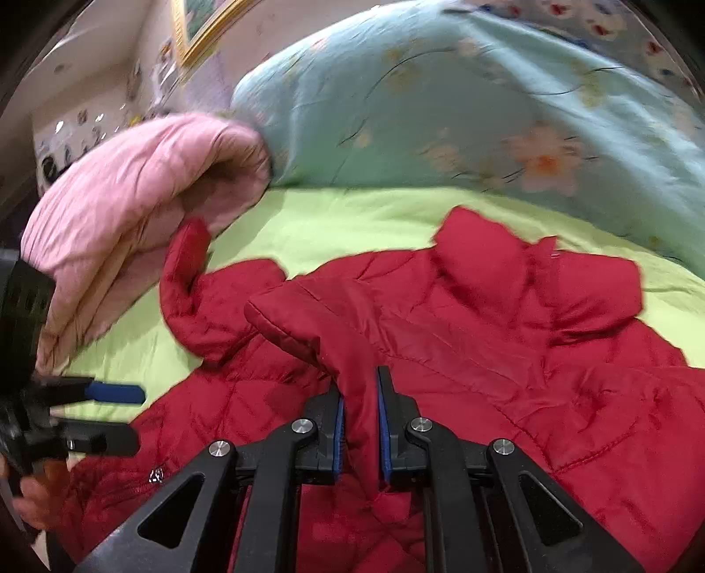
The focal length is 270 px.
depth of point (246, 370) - 0.218 m.
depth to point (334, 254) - 0.371 m.
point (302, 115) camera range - 0.404 m.
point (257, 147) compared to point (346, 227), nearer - Point (346, 227).
